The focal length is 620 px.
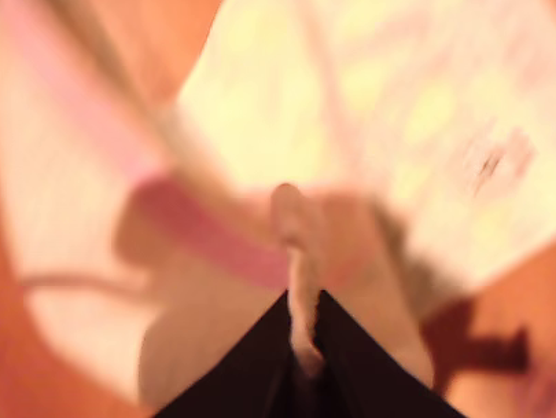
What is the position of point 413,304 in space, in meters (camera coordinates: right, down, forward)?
(0.068, 0.048, 0.315)

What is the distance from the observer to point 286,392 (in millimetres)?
105

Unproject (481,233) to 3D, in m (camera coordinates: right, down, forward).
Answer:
(0.104, 0.012, 0.318)

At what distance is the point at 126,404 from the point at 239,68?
0.193 m

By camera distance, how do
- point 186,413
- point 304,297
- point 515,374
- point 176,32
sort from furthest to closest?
point 176,32
point 515,374
point 304,297
point 186,413

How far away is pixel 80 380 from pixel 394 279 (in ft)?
0.554

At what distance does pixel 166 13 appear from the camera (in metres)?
0.381

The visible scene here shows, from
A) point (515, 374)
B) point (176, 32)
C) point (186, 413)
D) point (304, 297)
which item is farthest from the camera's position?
point (176, 32)

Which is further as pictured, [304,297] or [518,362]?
[518,362]

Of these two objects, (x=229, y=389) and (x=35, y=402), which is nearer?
(x=229, y=389)

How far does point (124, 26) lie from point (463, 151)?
0.217 metres

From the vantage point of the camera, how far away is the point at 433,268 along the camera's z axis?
31.7 centimetres

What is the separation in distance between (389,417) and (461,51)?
0.299m

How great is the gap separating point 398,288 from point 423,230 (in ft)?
0.108

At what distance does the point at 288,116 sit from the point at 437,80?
0.279ft

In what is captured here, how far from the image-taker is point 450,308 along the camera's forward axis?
0.311m

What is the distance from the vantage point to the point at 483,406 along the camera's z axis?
29.8 centimetres

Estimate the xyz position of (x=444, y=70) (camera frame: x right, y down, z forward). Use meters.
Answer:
(0.093, -0.077, 0.343)

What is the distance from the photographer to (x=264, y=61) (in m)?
0.361

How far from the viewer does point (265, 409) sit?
8.7 centimetres

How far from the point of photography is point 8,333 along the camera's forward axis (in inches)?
13.47

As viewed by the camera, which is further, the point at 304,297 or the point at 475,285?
the point at 475,285

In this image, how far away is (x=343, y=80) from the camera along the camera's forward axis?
0.351m
